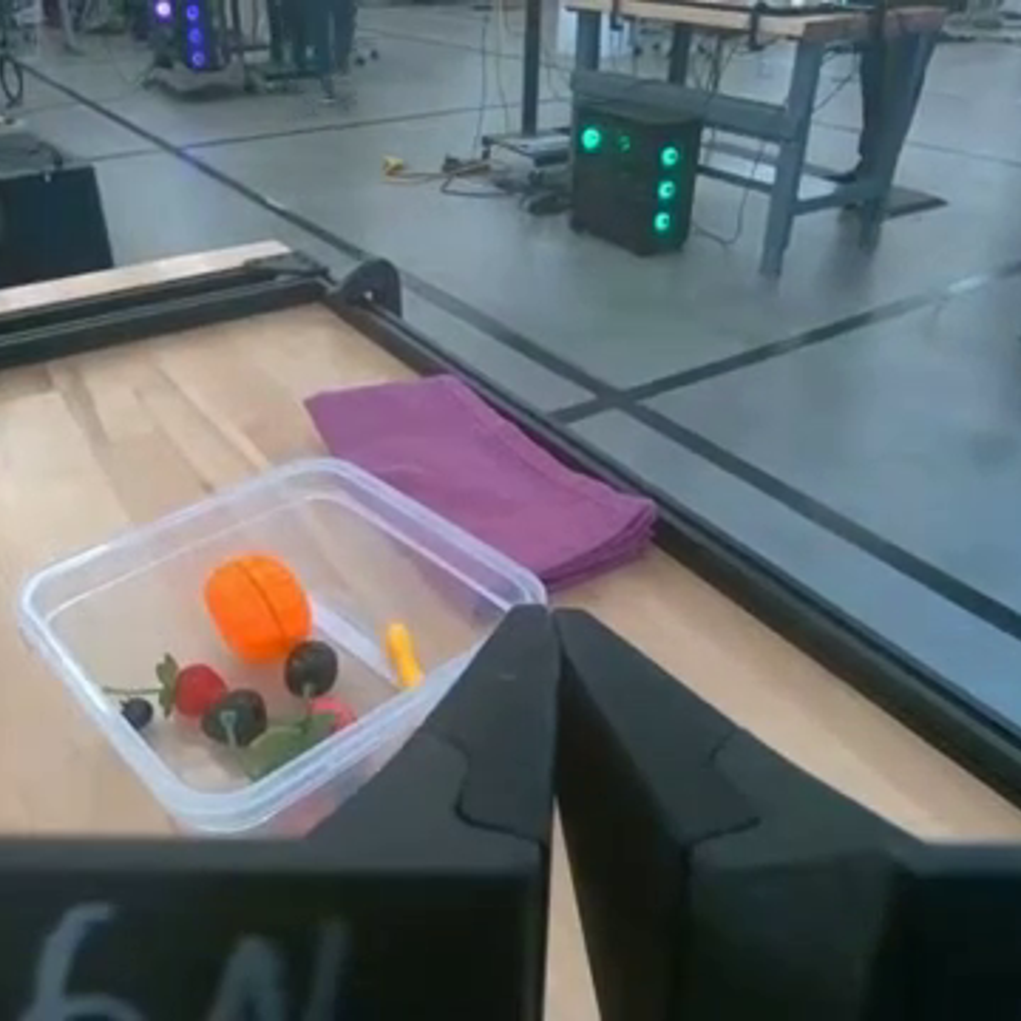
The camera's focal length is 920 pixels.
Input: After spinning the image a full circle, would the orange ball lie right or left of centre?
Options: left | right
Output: left
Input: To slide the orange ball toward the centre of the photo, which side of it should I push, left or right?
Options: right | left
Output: left
